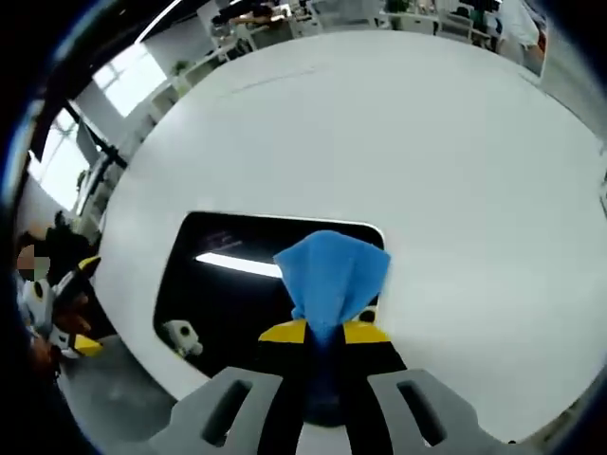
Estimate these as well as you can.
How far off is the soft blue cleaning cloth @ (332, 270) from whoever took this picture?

107 mm.

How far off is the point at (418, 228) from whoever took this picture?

144 mm.

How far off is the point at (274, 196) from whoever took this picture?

192 mm.

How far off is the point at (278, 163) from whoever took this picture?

212 mm.

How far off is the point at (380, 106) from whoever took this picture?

218 mm.

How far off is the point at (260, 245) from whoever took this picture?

168 mm.

